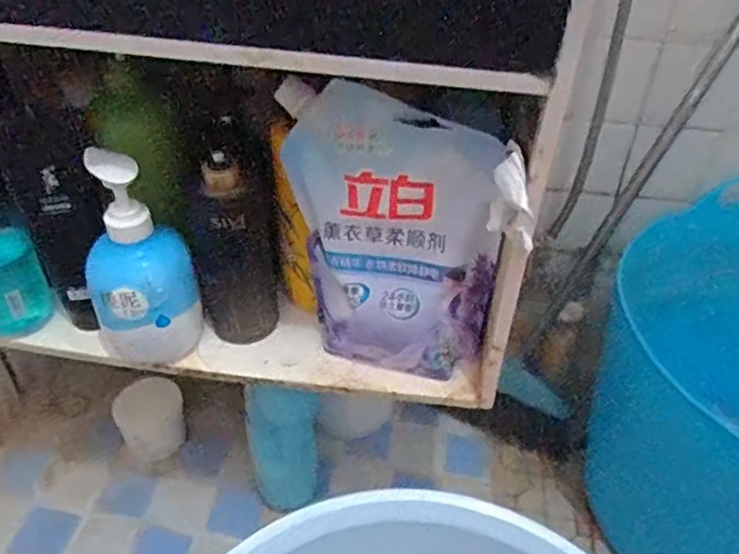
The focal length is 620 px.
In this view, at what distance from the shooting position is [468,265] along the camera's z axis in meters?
0.504

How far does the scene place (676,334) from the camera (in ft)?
2.833

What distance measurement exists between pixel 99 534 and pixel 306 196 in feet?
1.844

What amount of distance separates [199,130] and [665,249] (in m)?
0.653

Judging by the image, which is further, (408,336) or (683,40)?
(683,40)

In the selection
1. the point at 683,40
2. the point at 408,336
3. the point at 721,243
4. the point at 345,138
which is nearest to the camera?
the point at 345,138

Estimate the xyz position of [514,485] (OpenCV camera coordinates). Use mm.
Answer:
(211, 303, 901)

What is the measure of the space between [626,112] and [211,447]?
727 mm

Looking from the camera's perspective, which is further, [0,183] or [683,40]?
[683,40]

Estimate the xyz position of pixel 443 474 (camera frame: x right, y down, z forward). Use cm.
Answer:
(11.0, 29.2, 91.6)

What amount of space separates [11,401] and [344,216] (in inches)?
25.59

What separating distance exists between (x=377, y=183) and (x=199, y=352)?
24.8cm

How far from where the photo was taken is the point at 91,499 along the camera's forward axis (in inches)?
32.42

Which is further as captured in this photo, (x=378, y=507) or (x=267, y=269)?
(x=267, y=269)

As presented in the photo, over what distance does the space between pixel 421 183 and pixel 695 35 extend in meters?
0.481

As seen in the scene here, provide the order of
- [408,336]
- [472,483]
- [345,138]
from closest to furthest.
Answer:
[345,138], [408,336], [472,483]

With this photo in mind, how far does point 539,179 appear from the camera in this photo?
1.306 feet

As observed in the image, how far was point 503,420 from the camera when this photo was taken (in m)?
0.932

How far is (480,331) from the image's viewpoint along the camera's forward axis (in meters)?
0.564

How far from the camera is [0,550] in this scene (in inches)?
30.03

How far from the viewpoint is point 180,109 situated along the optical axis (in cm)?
52.5

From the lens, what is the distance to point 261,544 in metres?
0.482

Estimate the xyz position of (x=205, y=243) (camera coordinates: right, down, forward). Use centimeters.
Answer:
(-14.8, -3.0, 56.3)
